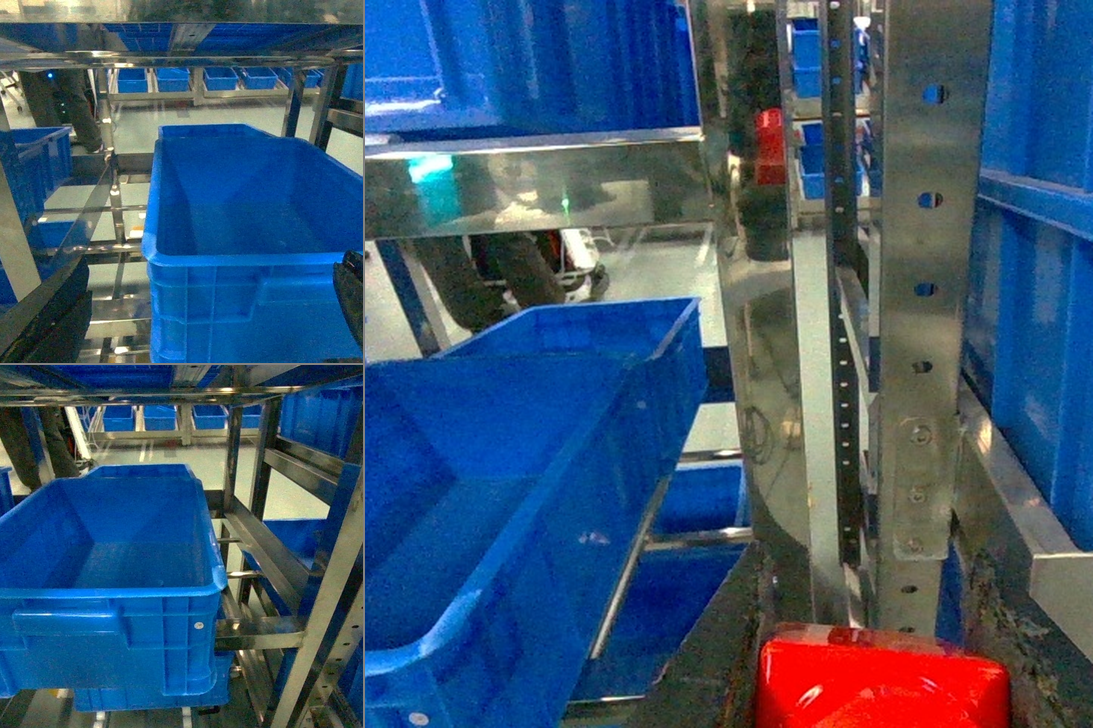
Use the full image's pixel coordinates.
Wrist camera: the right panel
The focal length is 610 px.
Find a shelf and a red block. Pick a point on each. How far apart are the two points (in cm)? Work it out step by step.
Shelf: at (922, 230), depth ≈ 32.0 cm
Red block: at (885, 686), depth ≈ 7.1 cm
Offset in the image plane ≈ 12.5 cm
Depth offset = 32.0 - 7.1 = 24.9 cm
Straight-line distance = √(offset in the image plane² + depth offset²) = √(12.5² + 24.9²) = 27.9 cm
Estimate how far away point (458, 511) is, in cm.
68.6
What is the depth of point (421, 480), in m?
0.749
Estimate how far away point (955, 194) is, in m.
0.310
